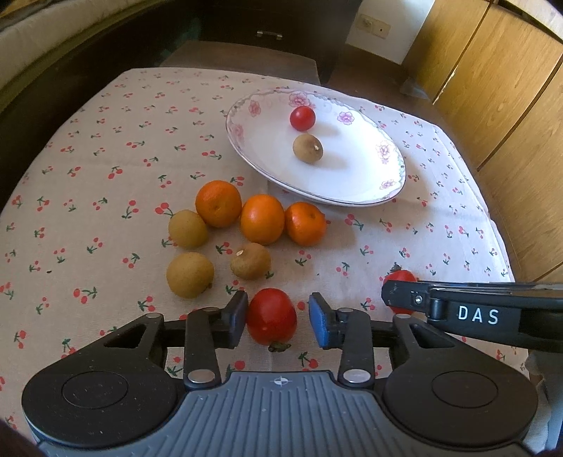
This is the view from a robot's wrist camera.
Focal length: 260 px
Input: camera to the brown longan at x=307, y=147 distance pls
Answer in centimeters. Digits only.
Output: 23.0
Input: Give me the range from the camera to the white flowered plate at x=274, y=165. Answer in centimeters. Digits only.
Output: 23.6
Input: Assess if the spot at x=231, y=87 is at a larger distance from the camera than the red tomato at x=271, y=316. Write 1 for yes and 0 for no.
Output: 1
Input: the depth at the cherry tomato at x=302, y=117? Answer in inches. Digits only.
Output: 10.2
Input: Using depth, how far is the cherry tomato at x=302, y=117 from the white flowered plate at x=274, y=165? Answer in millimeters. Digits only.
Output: 72
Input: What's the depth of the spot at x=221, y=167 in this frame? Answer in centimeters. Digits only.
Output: 22.6
